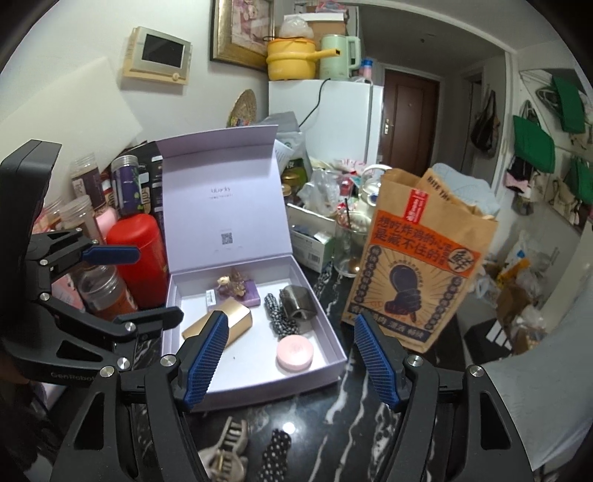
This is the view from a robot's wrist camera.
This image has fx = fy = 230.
depth reading for the gold ornament at [241, 291]:
36.5 centimeters
viewer distance to the red canister at [148, 272]:
32.3 centimeters
the dark metal cuff at [298, 302] z distance from camera:
31.0 centimeters
the brown paper bag at [415, 274] distance from viewpoint:
25.4 centimeters
the open lavender box at [259, 375] depth (from camera):
27.6 centimeters
the table at [333, 426] distance from viewpoint:
21.7 centimeters
distance from camera to the gold rectangular case at [237, 319]:
30.9 centimeters
